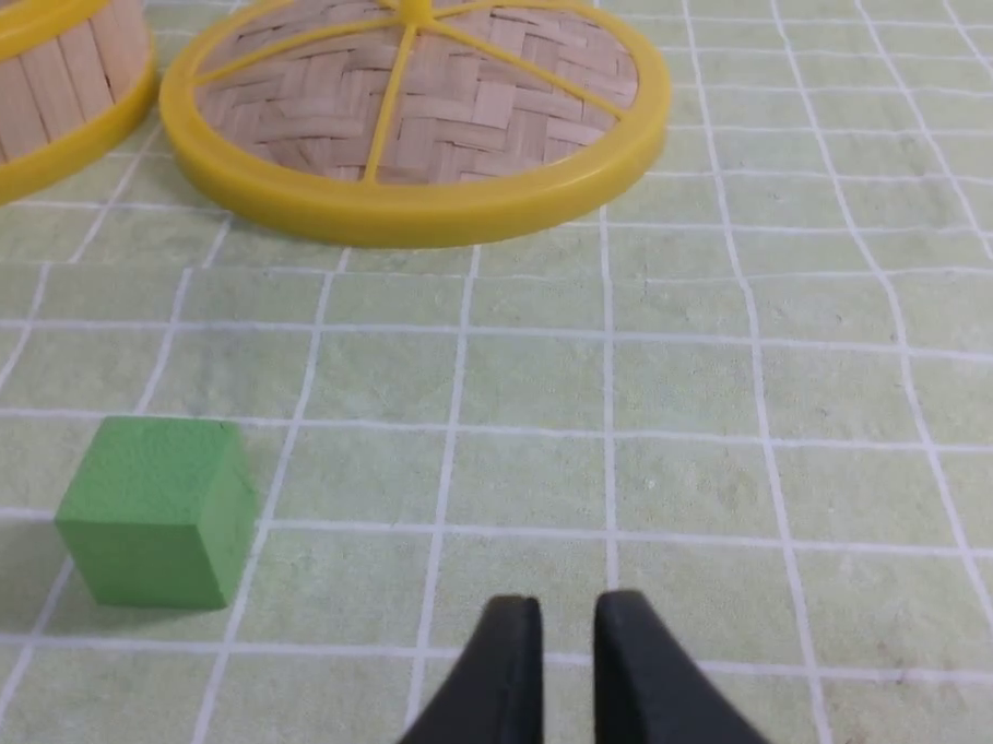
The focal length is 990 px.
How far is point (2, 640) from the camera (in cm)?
24.9
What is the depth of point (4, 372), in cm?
32.1
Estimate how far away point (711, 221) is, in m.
0.387
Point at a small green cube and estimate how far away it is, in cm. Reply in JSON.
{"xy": [155, 511], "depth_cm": 23.4}
